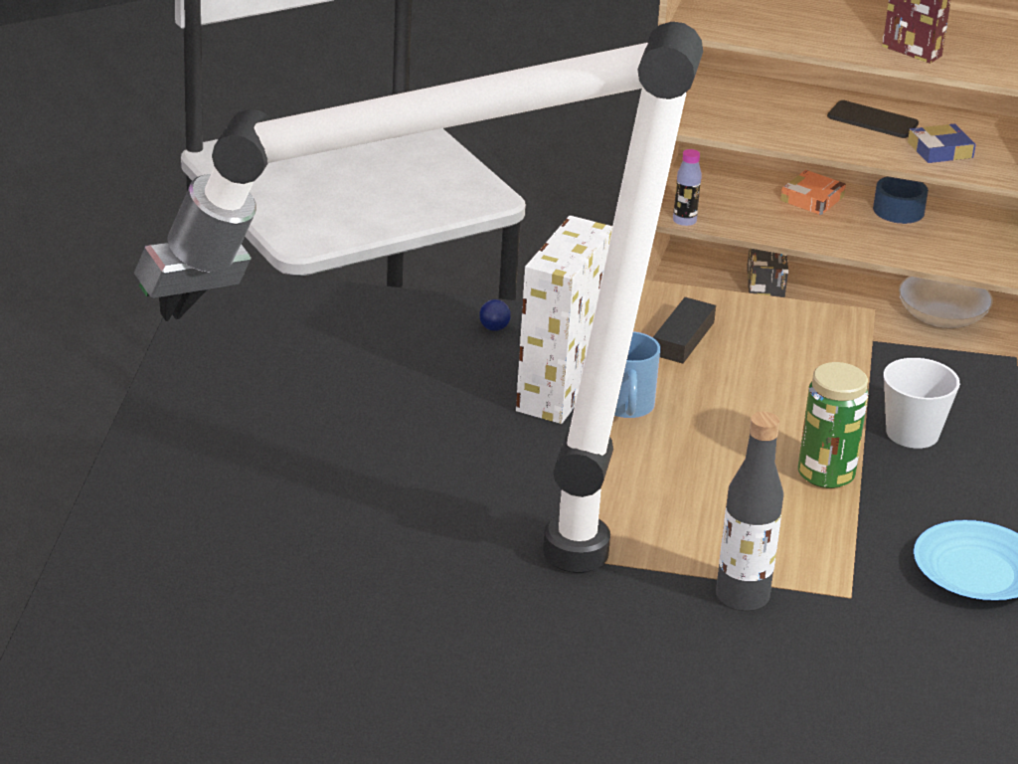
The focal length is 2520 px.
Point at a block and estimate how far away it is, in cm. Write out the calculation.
Pixel: (685, 329)
Endpoints: (669, 317), (700, 340)
Apparent span = √((700 − 669)² + (340 − 317)²) = 39 px
Actual span ≈ 5.1 cm
Distance from the camera = focal length × actual span / apparent span = 2520 × 5.1 / 39 = 329.5 cm
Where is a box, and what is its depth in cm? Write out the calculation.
Pixel: (559, 316)
Endpoints: (533, 415), (575, 217)
Apparent span = √((575 − 533)² + (415 − 217)²) = 202 px
Actual span ≈ 24.5 cm
Distance from the camera = focal length × actual span / apparent span = 2520 × 24.5 / 202 = 305.6 cm
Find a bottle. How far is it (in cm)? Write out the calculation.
Pixel: (752, 521)
Endpoints: (725, 507), (781, 514)
Apparent span = √((781 − 725)² + (514 − 507)²) = 56 px
Actual span ≈ 5.9 cm
Distance from the camera = focal length × actual span / apparent span = 2520 × 5.9 / 56 = 265.5 cm
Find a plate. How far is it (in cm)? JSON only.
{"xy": [970, 558], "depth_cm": 285.2}
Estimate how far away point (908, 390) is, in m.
3.075
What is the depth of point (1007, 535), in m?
2.870
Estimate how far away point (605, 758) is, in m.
2.542
